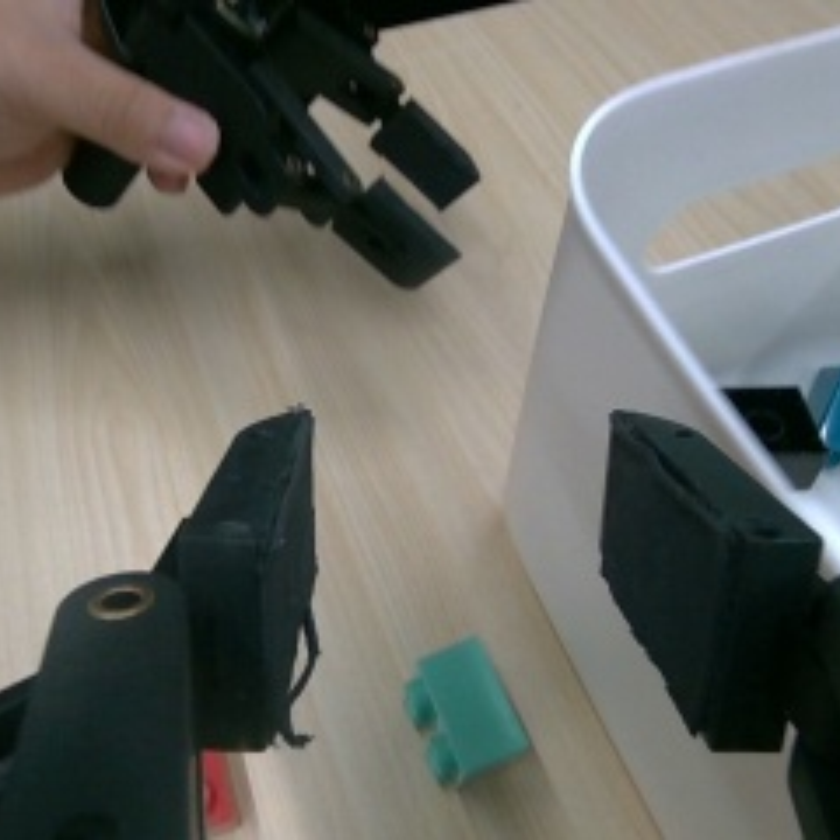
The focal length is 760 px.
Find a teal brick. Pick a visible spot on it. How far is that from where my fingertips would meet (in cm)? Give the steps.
Where the fingertips would meet: pixel (454, 464), depth: about 11.2 cm
Teal brick: pixel (467, 705), depth: about 20.0 cm
Ahead = object depth - fingertip depth = 20.0 - 11.2 = 8.8 cm
Right of the fingertips: about 1.0 cm
Down from the fingertips: about 6.9 cm
Total distance = sqrt(ahead^2 + right^2 + down^2) = sqrt(8.8^2 + 1.0^2 + 6.9^2) = 11.2 cm
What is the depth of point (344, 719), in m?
0.227
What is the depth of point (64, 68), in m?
0.212
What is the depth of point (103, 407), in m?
0.287
